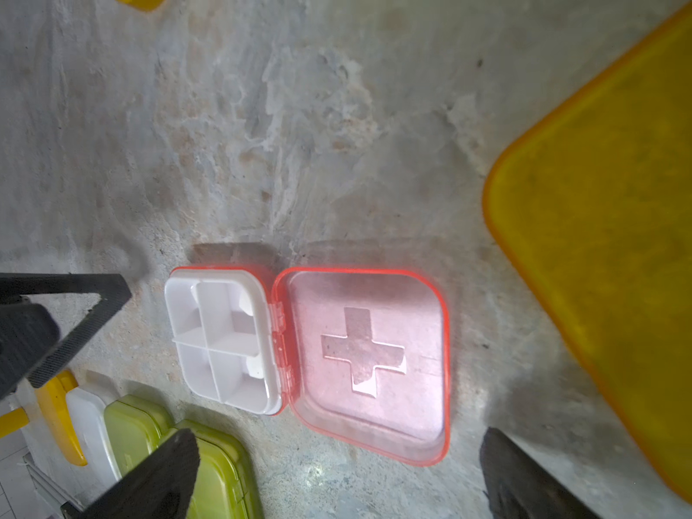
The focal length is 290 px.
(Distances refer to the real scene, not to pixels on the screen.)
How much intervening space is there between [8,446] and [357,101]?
0.906 meters

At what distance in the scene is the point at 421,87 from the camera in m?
0.093

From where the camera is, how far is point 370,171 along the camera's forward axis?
10.5 centimetres

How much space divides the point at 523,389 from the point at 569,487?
0.033 m

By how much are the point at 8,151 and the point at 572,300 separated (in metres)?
0.407

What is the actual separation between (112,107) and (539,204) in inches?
8.49

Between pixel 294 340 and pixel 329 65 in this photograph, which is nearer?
pixel 329 65

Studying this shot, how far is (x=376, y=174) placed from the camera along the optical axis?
0.104m

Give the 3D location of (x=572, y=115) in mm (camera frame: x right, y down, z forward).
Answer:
(56, -33, 76)

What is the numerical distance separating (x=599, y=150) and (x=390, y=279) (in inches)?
2.56

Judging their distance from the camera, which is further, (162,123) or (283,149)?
(162,123)

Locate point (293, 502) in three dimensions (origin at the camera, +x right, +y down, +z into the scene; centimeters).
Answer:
(-3.1, 13.3, 16.4)

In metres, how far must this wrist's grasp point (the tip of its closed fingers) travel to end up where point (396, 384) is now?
0.035

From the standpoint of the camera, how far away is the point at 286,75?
0.112 m

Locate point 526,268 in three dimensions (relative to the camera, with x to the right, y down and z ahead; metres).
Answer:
(0.052, 0.003, 0.087)

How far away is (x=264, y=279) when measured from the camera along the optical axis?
0.138 meters

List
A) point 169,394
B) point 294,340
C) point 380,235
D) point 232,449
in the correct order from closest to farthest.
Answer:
point 380,235
point 294,340
point 232,449
point 169,394

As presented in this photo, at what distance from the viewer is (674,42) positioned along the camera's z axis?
67 mm

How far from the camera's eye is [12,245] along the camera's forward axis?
29.5cm

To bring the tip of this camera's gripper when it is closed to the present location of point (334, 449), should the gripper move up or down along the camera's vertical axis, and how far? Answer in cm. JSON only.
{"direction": "down", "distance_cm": 3.3}

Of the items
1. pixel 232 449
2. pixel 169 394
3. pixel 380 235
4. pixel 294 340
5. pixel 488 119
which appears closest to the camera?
pixel 488 119

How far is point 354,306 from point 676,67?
101 mm

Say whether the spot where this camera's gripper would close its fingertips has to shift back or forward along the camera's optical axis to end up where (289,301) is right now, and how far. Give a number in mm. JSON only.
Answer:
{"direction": "forward", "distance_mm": 41}

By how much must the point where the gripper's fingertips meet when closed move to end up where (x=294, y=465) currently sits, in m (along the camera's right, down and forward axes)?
(-0.025, 0.052, 0.064)

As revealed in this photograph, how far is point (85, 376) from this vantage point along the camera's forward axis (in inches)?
11.03

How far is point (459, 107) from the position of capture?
89mm

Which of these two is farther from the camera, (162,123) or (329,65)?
(162,123)
